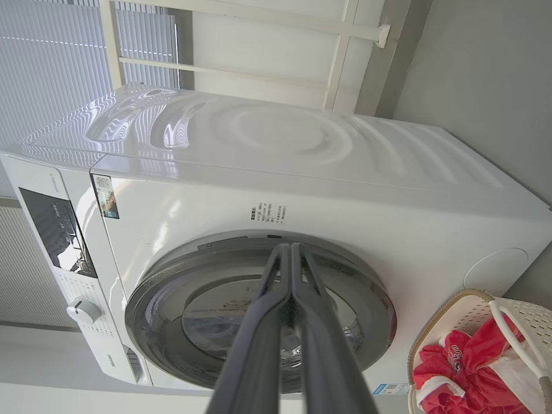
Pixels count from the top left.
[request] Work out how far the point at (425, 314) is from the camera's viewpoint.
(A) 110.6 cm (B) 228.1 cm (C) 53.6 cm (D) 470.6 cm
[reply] C
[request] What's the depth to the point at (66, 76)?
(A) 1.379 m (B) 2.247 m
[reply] A
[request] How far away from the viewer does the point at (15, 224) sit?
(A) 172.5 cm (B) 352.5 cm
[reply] A
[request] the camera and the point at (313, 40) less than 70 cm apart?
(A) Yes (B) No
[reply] B
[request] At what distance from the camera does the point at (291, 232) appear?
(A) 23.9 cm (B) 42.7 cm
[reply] B
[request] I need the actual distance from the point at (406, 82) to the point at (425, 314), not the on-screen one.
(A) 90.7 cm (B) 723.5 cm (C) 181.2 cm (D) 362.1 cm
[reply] A
